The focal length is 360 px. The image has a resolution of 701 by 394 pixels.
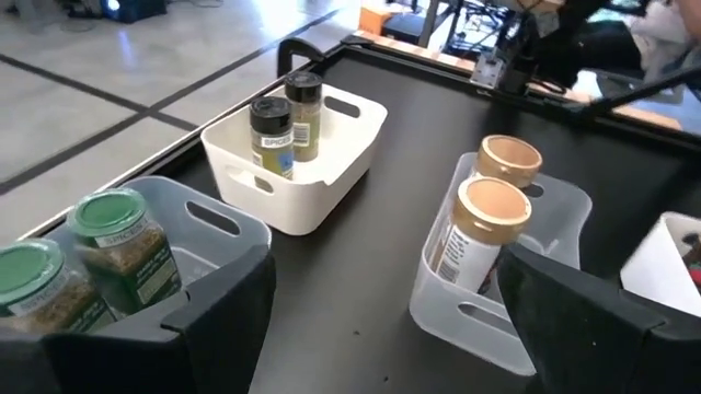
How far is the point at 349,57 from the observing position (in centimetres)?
79.6

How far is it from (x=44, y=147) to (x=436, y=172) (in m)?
2.138

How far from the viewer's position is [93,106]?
6.951 ft

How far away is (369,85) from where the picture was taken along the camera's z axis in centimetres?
70.5

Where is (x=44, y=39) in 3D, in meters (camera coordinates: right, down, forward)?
(-2.408, -1.248, 2.728)

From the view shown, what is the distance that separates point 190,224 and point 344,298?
161mm

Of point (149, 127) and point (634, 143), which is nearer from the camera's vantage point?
point (634, 143)

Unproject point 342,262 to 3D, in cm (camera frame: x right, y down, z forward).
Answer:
(-1.2, 6.5, 37.4)

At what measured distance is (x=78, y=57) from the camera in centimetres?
257.7

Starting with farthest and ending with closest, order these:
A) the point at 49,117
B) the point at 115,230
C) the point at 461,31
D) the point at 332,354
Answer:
the point at 461,31, the point at 49,117, the point at 332,354, the point at 115,230

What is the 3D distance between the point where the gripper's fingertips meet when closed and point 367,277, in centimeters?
26.1

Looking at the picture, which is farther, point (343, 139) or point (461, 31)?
point (461, 31)

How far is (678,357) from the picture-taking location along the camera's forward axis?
0.053m

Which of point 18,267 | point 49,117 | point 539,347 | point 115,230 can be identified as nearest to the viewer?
point 539,347

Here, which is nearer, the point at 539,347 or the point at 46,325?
the point at 539,347

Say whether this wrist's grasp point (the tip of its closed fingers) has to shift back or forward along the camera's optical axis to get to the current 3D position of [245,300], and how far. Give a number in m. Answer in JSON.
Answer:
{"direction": "back", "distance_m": 0.029}

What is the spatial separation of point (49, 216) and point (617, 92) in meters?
1.950

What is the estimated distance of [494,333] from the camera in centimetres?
28.4

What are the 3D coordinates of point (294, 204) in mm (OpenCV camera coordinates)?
(-59, 4, 352)

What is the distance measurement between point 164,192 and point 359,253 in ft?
0.655

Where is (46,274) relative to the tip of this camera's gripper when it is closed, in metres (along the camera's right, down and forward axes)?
(-0.180, 0.022, 0.083)

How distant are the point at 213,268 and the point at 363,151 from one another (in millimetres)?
211

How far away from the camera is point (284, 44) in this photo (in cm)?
71.1

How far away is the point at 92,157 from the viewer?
69.73 inches

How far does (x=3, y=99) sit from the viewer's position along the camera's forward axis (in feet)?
6.785

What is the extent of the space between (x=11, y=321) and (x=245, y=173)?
0.739 ft

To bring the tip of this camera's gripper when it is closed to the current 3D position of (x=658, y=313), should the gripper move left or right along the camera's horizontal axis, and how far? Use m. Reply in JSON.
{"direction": "right", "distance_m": 0.045}
